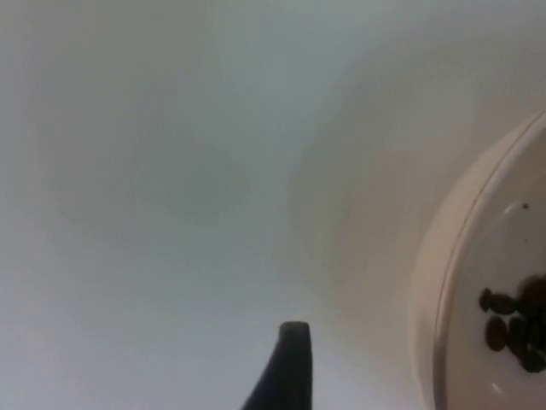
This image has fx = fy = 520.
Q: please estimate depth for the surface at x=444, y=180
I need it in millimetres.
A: 190
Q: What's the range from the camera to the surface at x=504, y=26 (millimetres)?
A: 191
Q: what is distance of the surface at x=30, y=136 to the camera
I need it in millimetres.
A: 169
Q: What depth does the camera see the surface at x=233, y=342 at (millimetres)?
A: 182
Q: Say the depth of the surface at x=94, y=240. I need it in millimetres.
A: 173
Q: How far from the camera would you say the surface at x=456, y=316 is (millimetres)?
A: 190
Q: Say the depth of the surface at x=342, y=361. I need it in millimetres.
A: 188
